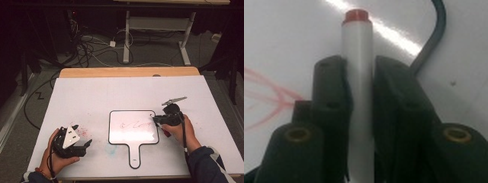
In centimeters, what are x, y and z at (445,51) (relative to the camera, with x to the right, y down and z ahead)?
(3.0, -1.5, 12.7)

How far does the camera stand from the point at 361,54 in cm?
9.8

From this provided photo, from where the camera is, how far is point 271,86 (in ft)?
0.419

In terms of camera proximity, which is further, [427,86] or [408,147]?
[427,86]

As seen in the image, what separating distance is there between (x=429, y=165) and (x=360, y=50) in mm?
40

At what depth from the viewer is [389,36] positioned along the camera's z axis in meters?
0.129

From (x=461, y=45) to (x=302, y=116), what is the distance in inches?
2.85

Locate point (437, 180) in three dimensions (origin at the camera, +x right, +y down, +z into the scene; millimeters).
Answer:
(14, 18, 69)

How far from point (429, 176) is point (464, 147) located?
0.036ft

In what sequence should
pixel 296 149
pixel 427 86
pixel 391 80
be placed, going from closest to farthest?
pixel 296 149
pixel 391 80
pixel 427 86

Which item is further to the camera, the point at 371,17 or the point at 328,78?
the point at 371,17

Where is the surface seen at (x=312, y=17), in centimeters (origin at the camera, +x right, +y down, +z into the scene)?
(-2.3, -3.2, 13.6)

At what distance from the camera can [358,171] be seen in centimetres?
9.4

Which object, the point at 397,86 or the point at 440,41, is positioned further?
the point at 440,41

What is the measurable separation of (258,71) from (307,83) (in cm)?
2.2

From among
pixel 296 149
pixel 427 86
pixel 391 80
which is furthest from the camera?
pixel 427 86

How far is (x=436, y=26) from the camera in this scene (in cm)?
12.9

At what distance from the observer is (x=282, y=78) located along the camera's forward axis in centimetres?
12.8

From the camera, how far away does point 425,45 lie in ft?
0.418

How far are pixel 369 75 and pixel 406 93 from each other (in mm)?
19

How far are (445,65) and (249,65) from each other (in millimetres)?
79

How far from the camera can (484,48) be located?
4.97 inches

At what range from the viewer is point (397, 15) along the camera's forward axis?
5.19 inches
